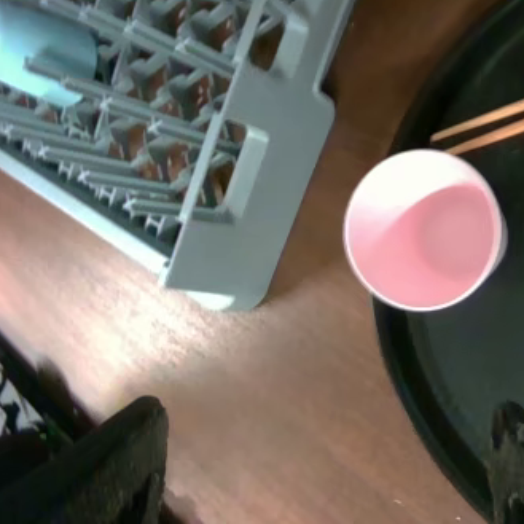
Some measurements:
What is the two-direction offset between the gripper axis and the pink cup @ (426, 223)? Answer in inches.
2.2 inches right; 1.6 inches down
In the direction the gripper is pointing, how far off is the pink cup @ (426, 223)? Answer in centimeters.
19.0 centimeters
